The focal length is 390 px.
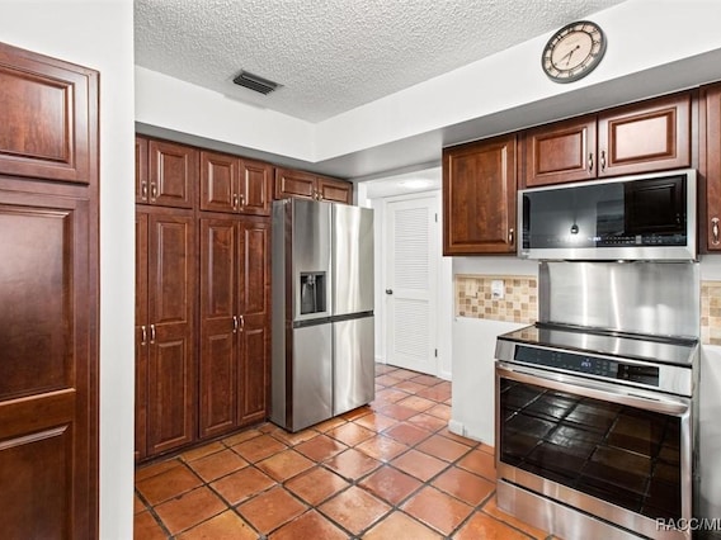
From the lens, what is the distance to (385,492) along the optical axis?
234 centimetres

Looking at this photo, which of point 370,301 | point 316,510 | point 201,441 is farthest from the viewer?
point 370,301

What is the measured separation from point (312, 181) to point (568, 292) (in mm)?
2257

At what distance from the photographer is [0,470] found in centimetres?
134

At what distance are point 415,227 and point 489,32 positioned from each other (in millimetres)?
2869

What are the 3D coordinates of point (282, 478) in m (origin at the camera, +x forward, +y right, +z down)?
(2.46, -0.49, 1.31)

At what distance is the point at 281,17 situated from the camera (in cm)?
190

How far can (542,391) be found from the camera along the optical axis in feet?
6.87

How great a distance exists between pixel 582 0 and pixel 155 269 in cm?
277

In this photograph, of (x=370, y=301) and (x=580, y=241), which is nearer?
(x=580, y=241)

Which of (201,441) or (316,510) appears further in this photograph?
(201,441)

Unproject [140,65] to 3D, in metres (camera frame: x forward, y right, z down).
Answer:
(2.34, -1.34, -1.24)

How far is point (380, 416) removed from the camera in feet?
11.5

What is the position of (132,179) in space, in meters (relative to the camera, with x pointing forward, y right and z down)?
(1.66, -0.98, -0.39)

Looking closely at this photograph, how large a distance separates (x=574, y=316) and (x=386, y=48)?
199 cm

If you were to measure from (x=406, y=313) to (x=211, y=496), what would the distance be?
3217 millimetres

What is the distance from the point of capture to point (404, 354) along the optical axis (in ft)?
16.6

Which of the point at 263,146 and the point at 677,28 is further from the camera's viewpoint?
the point at 263,146

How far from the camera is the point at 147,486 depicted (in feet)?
7.70

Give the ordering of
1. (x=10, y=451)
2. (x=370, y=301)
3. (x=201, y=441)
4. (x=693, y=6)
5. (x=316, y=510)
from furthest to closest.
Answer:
(x=370, y=301)
(x=201, y=441)
(x=316, y=510)
(x=693, y=6)
(x=10, y=451)

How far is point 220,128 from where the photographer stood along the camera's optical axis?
108 inches

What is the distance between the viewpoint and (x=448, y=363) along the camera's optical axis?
4.57 meters

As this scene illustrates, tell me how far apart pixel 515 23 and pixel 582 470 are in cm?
224
